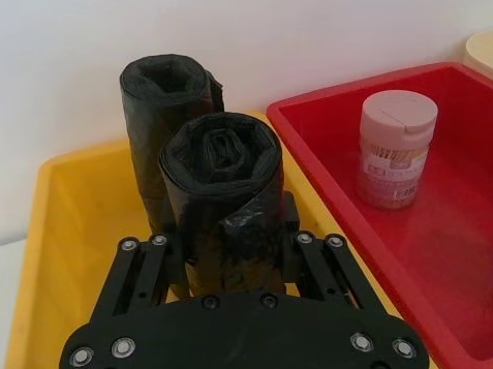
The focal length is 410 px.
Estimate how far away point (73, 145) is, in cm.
32.9
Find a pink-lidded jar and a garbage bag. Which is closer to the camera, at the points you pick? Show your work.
Pink-lidded jar: pixel (398, 119), depth ≈ 28.8 cm
Garbage bag: pixel (221, 163), depth ≈ 15.1 cm
Depths: 15.1 < 28.8
Answer: garbage bag
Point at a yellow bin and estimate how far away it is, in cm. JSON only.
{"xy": [88, 207], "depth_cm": 34.4}
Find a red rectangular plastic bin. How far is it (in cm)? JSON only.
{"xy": [437, 253], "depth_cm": 29.9}
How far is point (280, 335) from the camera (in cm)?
10.5
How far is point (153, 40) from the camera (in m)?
0.297
